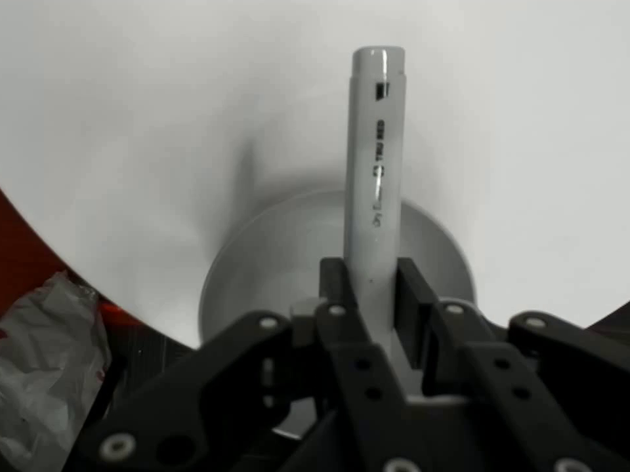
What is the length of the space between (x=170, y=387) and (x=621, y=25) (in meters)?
0.372

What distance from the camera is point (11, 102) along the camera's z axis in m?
0.286

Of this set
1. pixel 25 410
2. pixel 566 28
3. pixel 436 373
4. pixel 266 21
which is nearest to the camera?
pixel 436 373

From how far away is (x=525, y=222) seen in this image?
369mm

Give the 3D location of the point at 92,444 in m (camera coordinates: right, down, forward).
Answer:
(-0.038, 0.036, 0.080)

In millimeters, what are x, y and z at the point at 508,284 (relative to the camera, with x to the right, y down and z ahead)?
(148, 38, 382)

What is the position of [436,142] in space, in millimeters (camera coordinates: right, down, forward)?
(83, -65, 340)

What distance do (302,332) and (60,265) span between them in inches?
43.48

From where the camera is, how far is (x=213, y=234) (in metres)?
0.332

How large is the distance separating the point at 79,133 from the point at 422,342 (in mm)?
259

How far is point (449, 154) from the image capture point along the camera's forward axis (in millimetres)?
344

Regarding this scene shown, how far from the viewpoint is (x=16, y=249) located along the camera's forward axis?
103.7cm

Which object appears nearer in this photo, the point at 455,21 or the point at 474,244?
the point at 455,21

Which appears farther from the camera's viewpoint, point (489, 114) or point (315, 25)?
point (489, 114)

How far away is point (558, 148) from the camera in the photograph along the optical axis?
355 millimetres

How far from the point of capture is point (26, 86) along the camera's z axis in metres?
0.285

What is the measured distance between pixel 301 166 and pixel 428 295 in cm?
20.4

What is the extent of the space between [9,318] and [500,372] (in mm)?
1062

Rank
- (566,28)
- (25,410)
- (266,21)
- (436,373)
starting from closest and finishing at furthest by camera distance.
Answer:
(436,373) < (266,21) < (566,28) < (25,410)

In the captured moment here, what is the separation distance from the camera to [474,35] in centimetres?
32.1

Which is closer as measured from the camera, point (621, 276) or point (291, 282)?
point (291, 282)

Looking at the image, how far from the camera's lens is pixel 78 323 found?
991 mm

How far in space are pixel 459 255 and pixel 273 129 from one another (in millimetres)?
143
